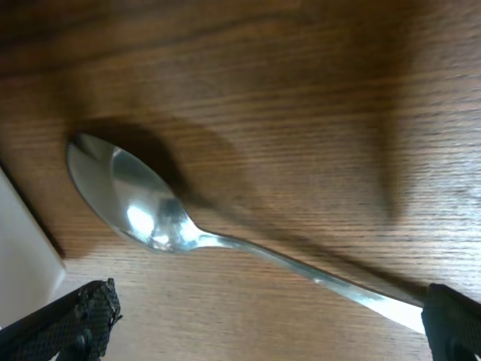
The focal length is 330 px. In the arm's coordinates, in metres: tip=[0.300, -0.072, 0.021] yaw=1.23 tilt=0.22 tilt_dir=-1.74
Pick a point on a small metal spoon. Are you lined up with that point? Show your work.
Small metal spoon: at (124, 191)
Where the gripper would land: (284, 232)
Error right in the image ≈ -0.059 m
Error up in the image ≈ 0.015 m
Image right, in the arm's axes = (cos(yaw), sin(yaw)) = (cos(1.23), sin(1.23)) = (0.334, 0.942)
Image up, in the arm's axes = (-sin(yaw), cos(yaw)) = (-0.942, 0.334)
Move = error right * image right + error up * image up = -0.059 * (0.334, 0.942) + 0.015 * (-0.942, 0.334) = (-0.034, -0.051) m
Goal = tip + move = (0.300, -0.072) + (-0.034, -0.051) = (0.266, -0.123) m
Distance to move = sqrt((-0.034)^2 + (-0.051)^2) = 0.061 m
Lined up (within 0.02 m)? 0.061 >= 0.02, so no
